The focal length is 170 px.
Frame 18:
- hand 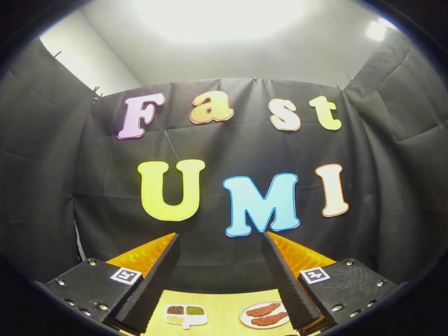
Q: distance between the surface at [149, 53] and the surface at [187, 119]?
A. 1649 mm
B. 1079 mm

A

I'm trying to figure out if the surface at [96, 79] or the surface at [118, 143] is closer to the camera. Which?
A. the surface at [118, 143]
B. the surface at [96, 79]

A

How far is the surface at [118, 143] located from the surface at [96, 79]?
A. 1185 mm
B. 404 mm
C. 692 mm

A

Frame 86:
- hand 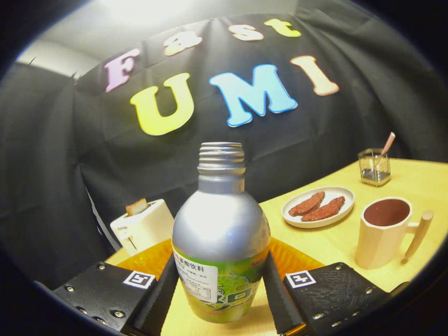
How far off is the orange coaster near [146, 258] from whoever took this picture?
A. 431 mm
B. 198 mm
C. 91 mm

C

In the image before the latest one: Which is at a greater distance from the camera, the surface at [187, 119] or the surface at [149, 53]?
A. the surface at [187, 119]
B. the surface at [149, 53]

B

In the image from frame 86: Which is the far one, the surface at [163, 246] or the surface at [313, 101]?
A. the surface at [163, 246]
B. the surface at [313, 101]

B

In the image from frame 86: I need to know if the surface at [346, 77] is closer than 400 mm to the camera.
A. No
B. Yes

A

